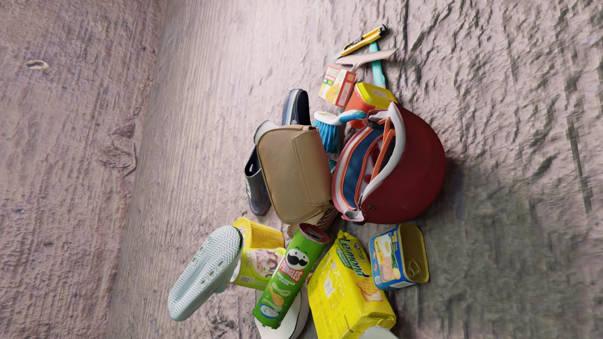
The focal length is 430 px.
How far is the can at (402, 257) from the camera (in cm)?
75.4
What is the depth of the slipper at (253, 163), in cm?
122.5
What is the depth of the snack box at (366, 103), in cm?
88.6
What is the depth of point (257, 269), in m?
0.936
